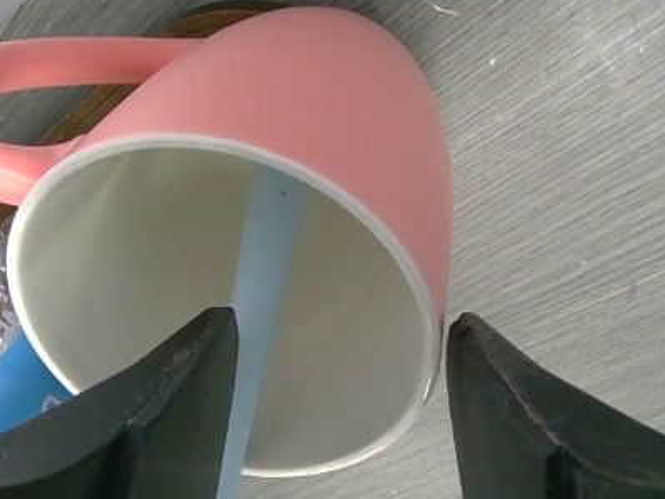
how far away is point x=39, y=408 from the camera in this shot 18.2 centimeters.
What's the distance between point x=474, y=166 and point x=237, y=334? 13.1 centimeters.
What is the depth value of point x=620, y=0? 20.8 centimeters.
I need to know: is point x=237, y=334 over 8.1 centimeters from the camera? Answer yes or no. Yes.
